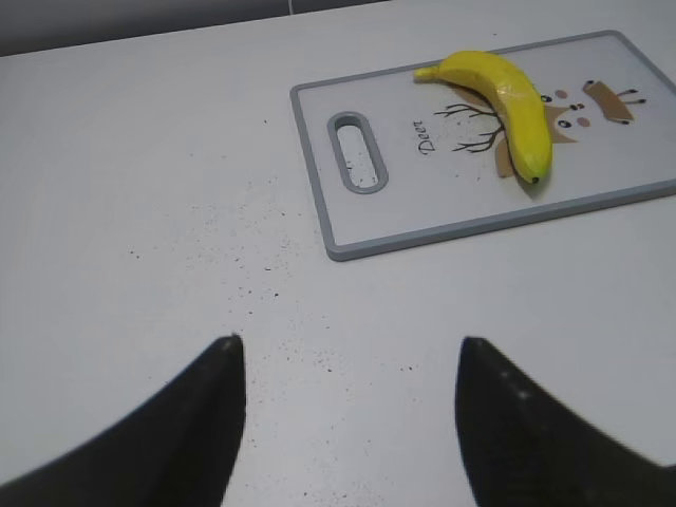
<question>Along the gripper's forward direction, how far do the fingertips have left to the banana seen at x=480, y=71?
[1] 0.24 meters
[2] 0.40 meters</question>
<answer>2</answer>
<question>Move the jaws to point at the banana: how far each way?
[1] left 0.13 meters and up 0.04 meters
[2] right 0.13 meters and up 0.04 meters
[3] left 0.13 meters and down 0.04 meters
[4] right 0.13 meters and down 0.04 meters</question>
<answer>2</answer>
